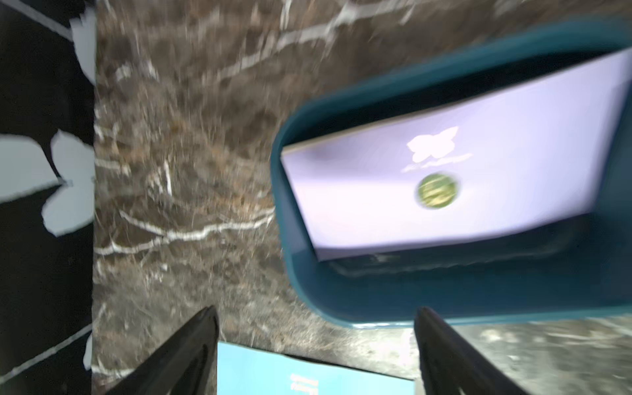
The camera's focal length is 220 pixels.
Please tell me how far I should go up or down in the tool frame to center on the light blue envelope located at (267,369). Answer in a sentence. Shift 0.194 m down.
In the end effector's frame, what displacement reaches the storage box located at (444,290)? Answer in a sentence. You'd move 0.109 m right, 0.060 m down and 0.064 m forward.
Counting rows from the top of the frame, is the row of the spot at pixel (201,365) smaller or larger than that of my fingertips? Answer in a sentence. The row number is larger for the spot at pixel (201,365).
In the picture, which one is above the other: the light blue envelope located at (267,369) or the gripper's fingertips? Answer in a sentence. In the picture, the gripper's fingertips are above the light blue envelope located at (267,369).
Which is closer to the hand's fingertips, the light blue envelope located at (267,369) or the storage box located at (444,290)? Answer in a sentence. The storage box — that one's closer.
